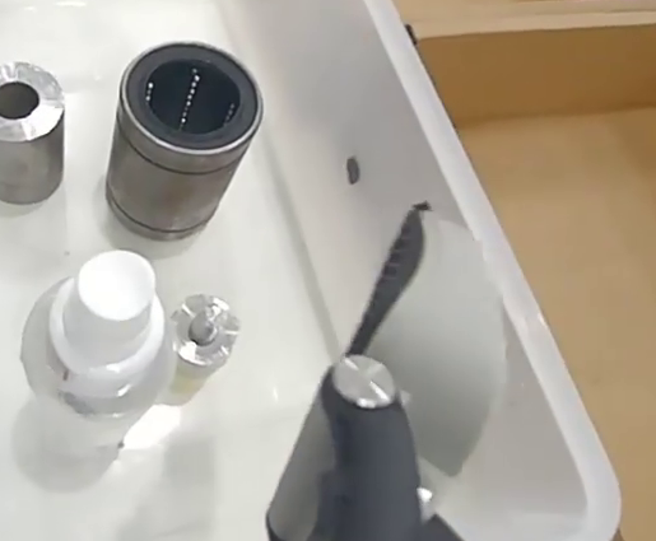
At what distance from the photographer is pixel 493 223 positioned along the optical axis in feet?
0.640

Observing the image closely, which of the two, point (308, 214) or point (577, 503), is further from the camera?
point (308, 214)

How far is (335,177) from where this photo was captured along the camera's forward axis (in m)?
0.253

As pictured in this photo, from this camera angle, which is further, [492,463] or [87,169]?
[87,169]

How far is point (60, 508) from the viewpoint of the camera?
0.687 feet

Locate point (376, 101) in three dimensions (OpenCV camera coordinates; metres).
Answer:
(0.016, -0.058, 0.222)

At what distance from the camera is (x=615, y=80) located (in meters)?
0.352

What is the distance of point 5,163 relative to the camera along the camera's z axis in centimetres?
21.4

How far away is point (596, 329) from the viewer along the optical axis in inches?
12.58

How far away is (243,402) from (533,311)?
11.5 cm

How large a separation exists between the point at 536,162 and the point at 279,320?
0.165 metres

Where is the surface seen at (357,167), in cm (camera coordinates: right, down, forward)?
(1.0, -3.8, 23.9)

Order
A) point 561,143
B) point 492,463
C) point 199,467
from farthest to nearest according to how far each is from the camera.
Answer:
point 561,143 > point 199,467 > point 492,463

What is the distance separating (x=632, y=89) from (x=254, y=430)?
0.274 meters

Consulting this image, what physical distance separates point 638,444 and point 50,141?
0.278 m

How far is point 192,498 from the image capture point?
22.9 cm

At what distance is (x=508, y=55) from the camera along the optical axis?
297 mm

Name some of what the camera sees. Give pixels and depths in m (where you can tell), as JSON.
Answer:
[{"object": "black-rimmed bearing sleeve", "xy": [182, 138], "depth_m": 0.202}, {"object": "steel bushing", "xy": [15, 130], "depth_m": 0.203}, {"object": "clear plastic bin", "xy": [310, 82]}, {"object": "small metal fitting", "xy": [201, 346], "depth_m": 0.200}]
